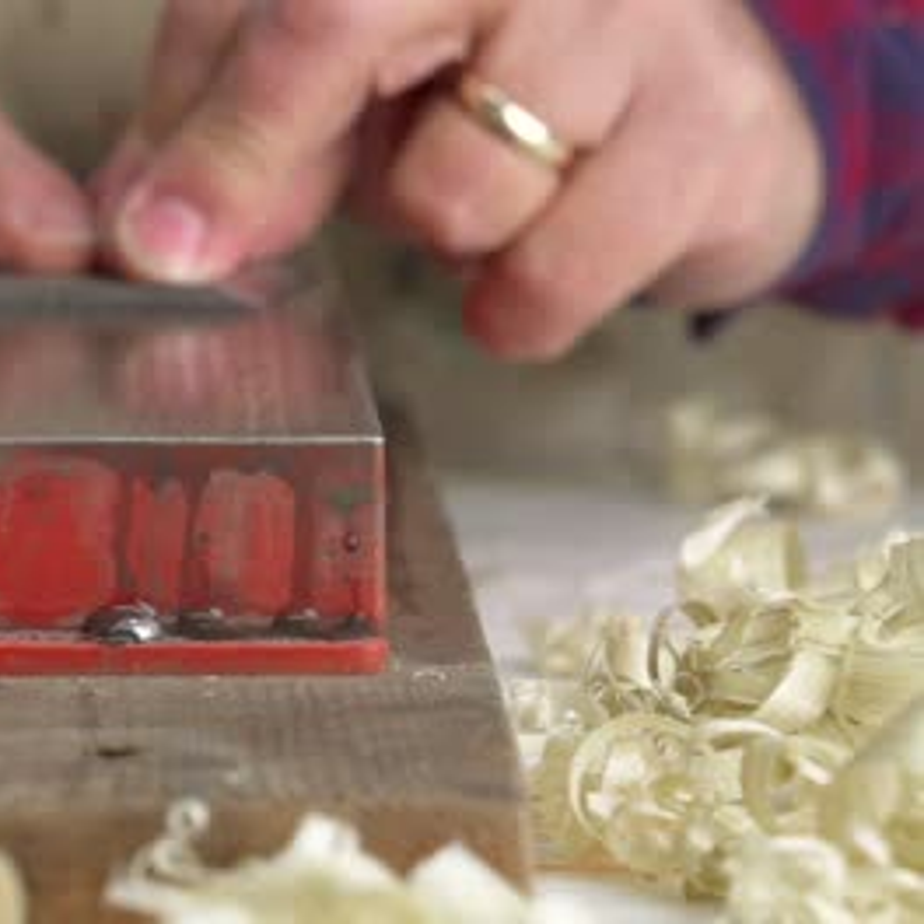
[request] At what distance from the camera does the red whetstone near (134, 498) appear (inches)? Round it.
[reply] I'd say 20 inches.
[request] Let me know the depth of the metal blade near (36, 295). [inches] Round it.
[reply] Around 25 inches.
[request] Between the spot at (894, 386) and the spot at (796, 124), which is nearer the lens?
[reply] The spot at (796, 124) sits closer.
[request] How far is the metal blade near (36, 295) from the spot at (652, 5) (inches)? Round it.
[reply] It's about 4 inches.
[request] Is the gold ring near (512, 120) nearer than 60 inches to the camera or not? Answer yes or no.
[reply] yes
[request] Give the depth of the spot at (194, 572) relative to the camera. [inches] Round it.
[reply] Close to 21 inches.
